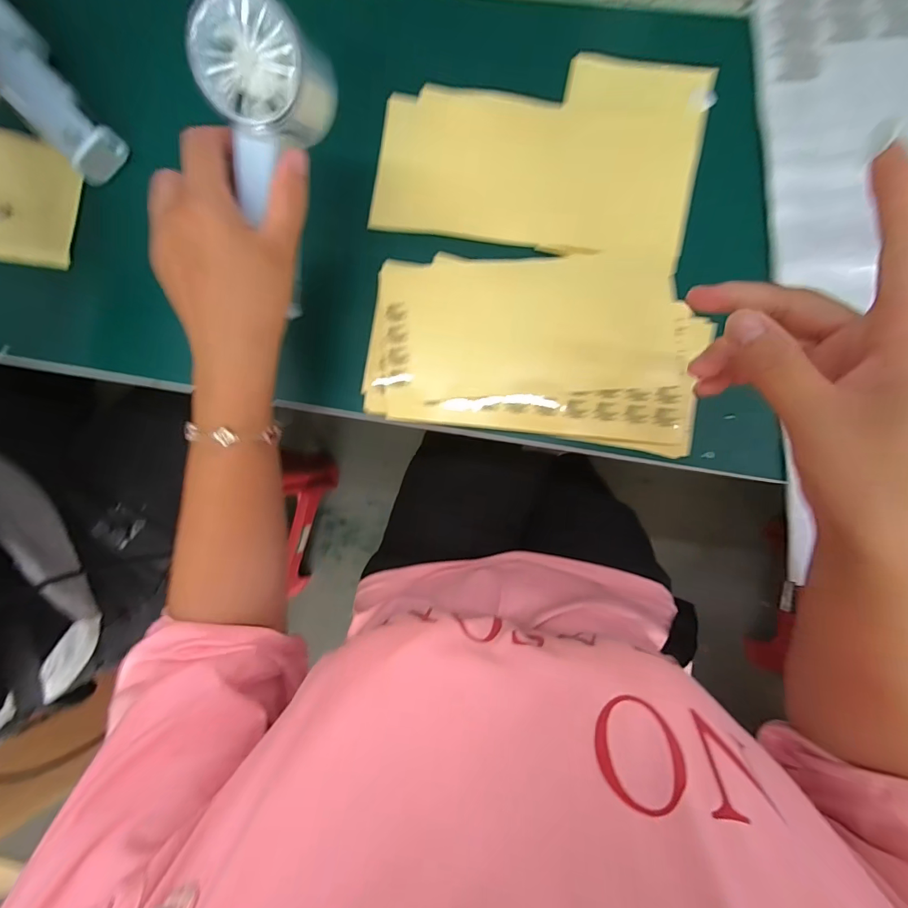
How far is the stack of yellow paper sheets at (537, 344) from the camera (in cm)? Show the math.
Endpoints: (376, 290), (712, 337)
Physical span ≈ 25.6 cm
Span in pixels = sqrt((712 - 376)^2 + (337 - 290)^2) = 339 px
Focal length ≈ 420 px
Distance from the camera = focal length * physical span / span in pixels = 420 * 25.6 / 339 = 31.7 cm
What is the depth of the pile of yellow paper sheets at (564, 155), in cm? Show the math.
Endpoints: (381, 133), (696, 171)
Physical span ≈ 24.7 cm
Span in pixels = sqrt((696 - 381)^2 + (171 - 133)^2) = 317 px
Distance from the camera = focal length * physical span / span in pixels = 420 * 24.7 / 317 = 32.7 cm
